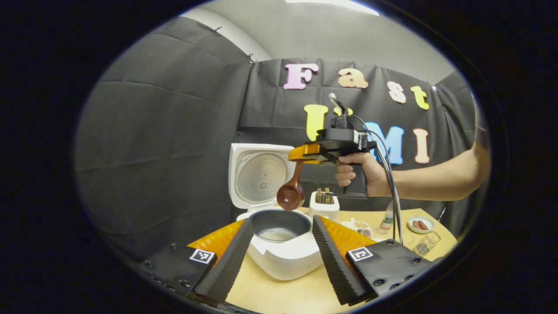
Depth to pixel 302,115, please. (in cm) A rough figure will do. 97 cm
What is the depth value of pixel 263,63? (in cm) A rough figure will do. 105 cm
Between pixel 222,183 and pixel 379,221, which is nearer the lens? Pixel 379,221
What is the distance between the camera and pixel 212,188? (in cm) A rough figure will do. 84 cm
What is the distance between the camera and pixel 222,193? (in cm) A rough figure will do. 91 cm
Next, the distance between pixel 212,188 and pixel 222,193. (in cm) A rough figure will do. 10 cm
What distance separates pixel 207,154 from the camera? (in cm) A rough figure will do. 80 cm
